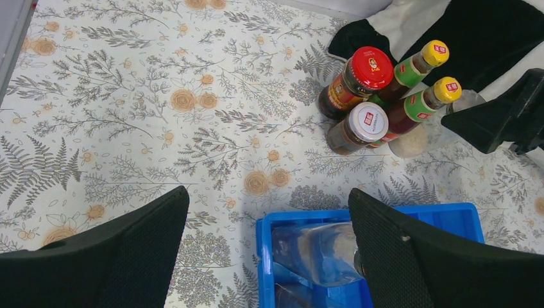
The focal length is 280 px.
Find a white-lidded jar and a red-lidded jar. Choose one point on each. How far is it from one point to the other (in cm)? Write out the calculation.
White-lidded jar: at (361, 128), depth ~ 40.7 cm
Red-lidded jar: at (365, 76), depth ~ 38.2 cm
Difference in the image plane ~ 7.0 cm
Depth difference = 40.7 - 38.2 = 2.5 cm
Total distance = sqrt(difference in the image plane**2 + depth difference**2) = sqrt(7.0**2 + 2.5**2) = 7.4 cm
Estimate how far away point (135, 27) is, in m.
0.466
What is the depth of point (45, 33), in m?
0.429
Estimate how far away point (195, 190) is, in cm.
42.2
